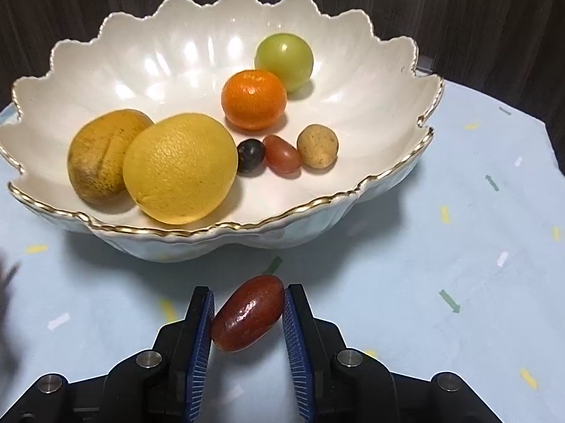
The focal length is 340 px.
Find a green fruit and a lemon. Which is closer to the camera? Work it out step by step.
Green fruit: pixel (286, 55), depth ≈ 23.1 cm
Lemon: pixel (180, 165), depth ≈ 14.6 cm
Depths: 14.6 < 23.1
Closer to the camera: lemon
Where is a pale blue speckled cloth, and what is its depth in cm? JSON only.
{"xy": [470, 270], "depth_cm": 15.8}
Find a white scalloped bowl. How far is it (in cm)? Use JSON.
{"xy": [168, 63], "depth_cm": 28.4}
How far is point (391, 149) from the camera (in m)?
0.16
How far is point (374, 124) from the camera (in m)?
0.21
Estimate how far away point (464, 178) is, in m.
0.20
